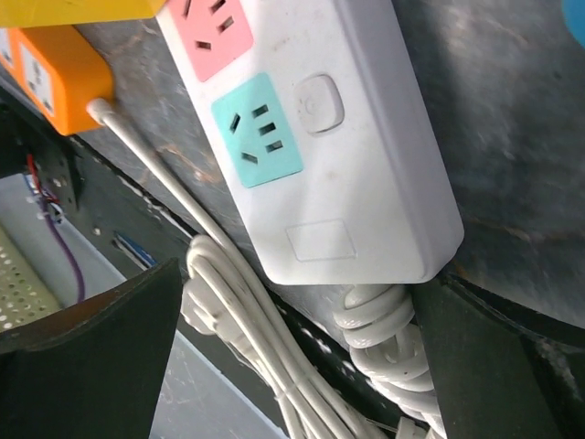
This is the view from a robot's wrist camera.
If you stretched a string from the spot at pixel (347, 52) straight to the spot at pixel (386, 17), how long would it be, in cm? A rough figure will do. Straight-line distance, the spot at pixel (347, 52) to the spot at pixel (386, 17): 2 cm.
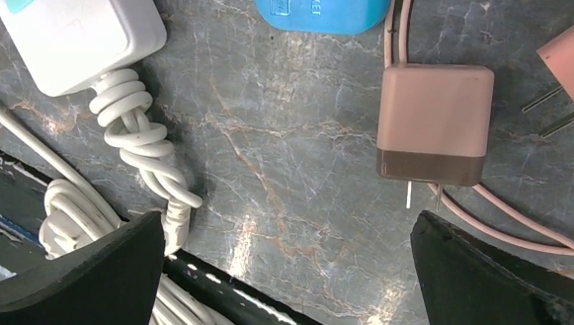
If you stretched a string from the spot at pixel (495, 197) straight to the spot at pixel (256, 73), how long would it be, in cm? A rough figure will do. Straight-line distance, the spot at pixel (495, 197) to the spot at pixel (256, 73): 13 cm.
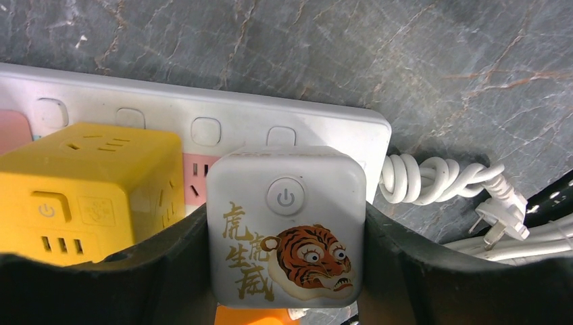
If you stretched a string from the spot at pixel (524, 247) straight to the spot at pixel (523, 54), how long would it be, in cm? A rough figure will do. Straight-line distance, the spot at pixel (524, 247) to the spot at pixel (523, 54): 13 cm.
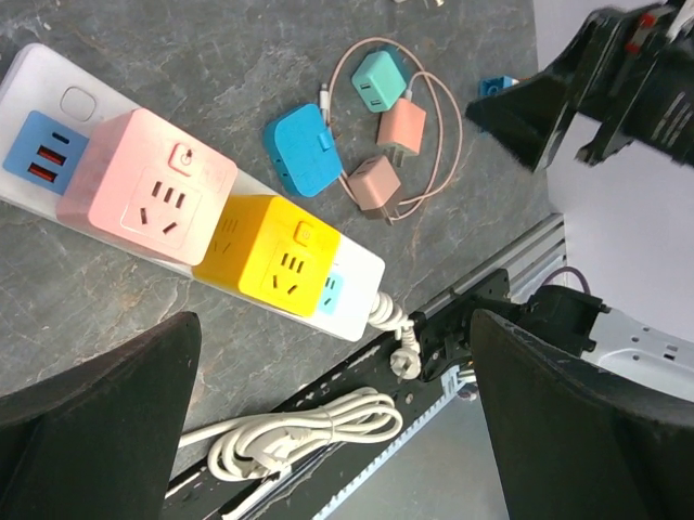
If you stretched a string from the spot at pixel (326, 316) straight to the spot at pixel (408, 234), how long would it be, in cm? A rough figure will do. Straight-line distance, the spot at pixel (326, 316) to the spot at pixel (408, 234): 16 cm.
